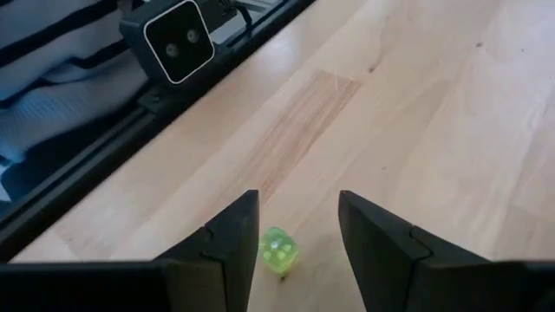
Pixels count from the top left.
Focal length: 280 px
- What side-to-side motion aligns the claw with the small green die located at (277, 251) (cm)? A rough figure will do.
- left by 1 cm
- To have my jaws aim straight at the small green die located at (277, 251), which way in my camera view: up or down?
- down
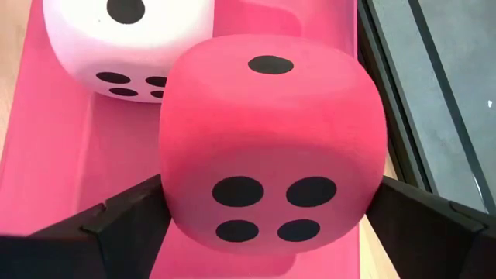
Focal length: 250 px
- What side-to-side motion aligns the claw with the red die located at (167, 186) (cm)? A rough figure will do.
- left by 4 cm
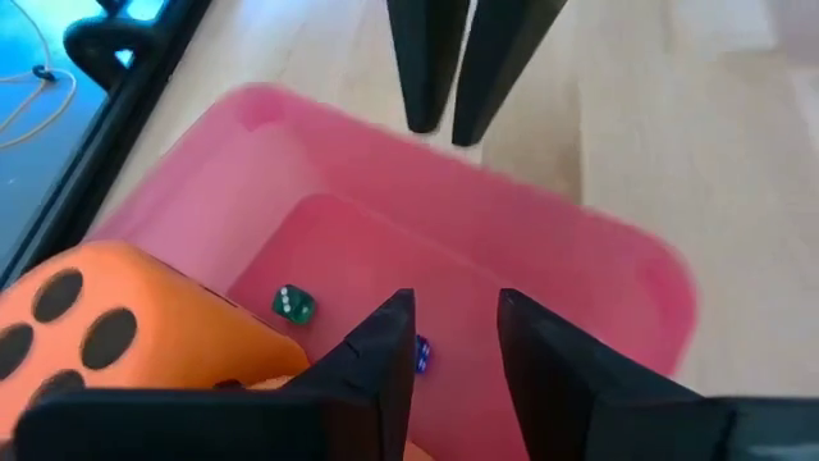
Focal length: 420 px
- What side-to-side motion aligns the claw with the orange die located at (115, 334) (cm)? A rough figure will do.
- left by 9 cm
